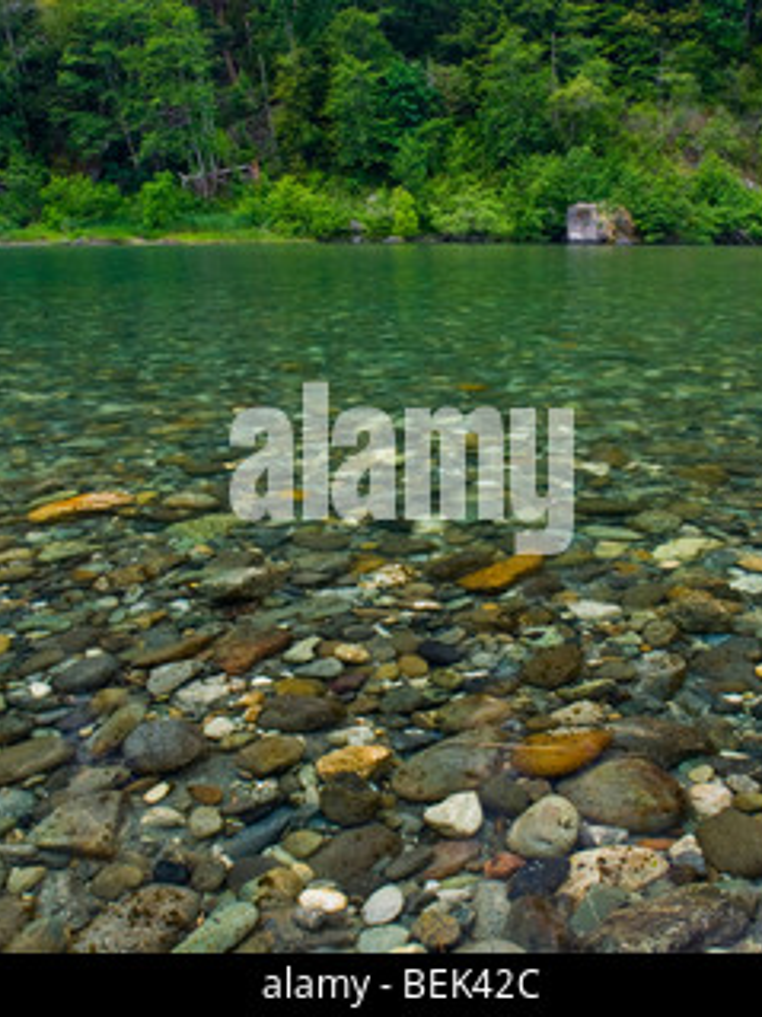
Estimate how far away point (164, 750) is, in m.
2.932
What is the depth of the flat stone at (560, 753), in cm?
287.7
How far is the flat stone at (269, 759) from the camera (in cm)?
289.1
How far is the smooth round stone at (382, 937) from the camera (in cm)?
213.1
